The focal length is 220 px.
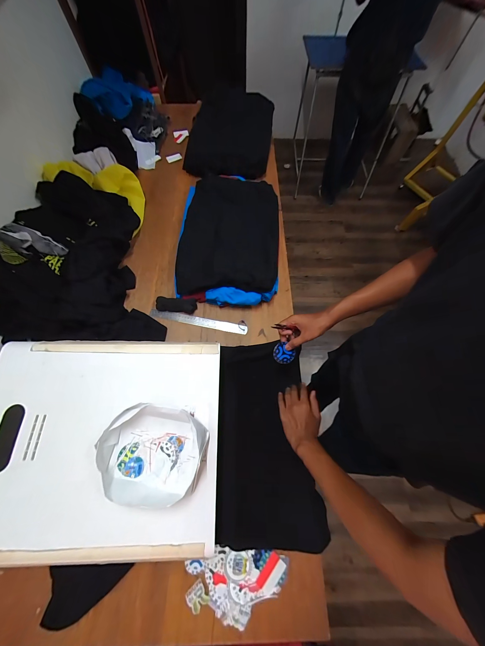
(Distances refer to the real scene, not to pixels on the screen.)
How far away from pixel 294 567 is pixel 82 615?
457 millimetres

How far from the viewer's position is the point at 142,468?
1.434ft

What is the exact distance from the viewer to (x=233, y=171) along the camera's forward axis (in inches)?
37.83

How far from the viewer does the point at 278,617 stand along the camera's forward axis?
476 mm

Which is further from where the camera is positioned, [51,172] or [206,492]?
[51,172]

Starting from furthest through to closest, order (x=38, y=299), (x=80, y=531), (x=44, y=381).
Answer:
(x=38, y=299), (x=44, y=381), (x=80, y=531)

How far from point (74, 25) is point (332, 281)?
1867 mm

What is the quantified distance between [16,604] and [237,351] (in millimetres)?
719

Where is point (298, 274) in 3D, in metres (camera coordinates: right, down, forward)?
(0.430, -0.371, 1.725)

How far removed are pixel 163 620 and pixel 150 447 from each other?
0.370 meters

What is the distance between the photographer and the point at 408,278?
44.1 centimetres

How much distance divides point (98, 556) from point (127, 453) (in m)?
0.162

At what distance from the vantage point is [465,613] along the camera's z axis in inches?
7.92

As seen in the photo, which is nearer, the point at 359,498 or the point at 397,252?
the point at 359,498

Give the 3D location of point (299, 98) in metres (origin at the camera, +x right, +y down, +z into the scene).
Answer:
(0.527, -2.072, 2.071)

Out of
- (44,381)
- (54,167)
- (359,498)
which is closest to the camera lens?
(359,498)

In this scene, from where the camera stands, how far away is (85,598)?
1.593 feet

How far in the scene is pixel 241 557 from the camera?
0.507 m

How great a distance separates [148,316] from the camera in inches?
28.78

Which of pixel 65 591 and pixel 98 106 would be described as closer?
pixel 65 591

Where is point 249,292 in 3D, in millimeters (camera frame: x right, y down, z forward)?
(22, -99, 717)

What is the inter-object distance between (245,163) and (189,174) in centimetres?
24.8

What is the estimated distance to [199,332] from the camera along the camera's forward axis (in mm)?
730
